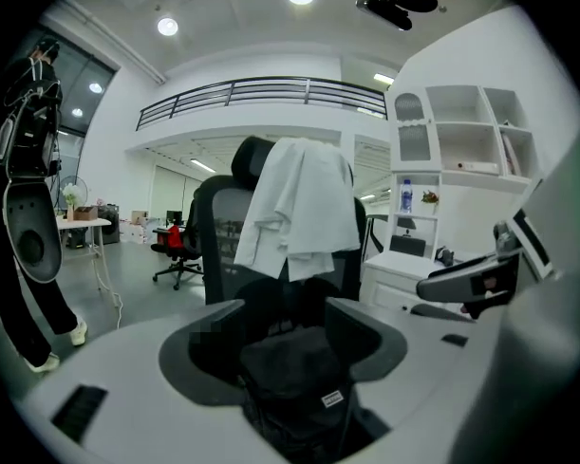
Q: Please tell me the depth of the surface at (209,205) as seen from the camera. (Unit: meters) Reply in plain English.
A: The depth is 0.35 metres.
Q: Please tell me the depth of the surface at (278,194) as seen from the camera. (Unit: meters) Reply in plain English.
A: The depth is 0.31 metres.
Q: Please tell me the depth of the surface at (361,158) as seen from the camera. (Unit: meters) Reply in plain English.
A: The depth is 3.08 metres.
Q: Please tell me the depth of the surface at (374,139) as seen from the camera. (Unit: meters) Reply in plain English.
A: The depth is 1.98 metres.
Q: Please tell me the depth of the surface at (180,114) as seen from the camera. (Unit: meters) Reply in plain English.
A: The depth is 2.09 metres.
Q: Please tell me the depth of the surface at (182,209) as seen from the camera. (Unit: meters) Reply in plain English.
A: The depth is 4.47 metres.
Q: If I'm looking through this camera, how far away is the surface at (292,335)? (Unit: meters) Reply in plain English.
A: Depth: 0.25 metres.
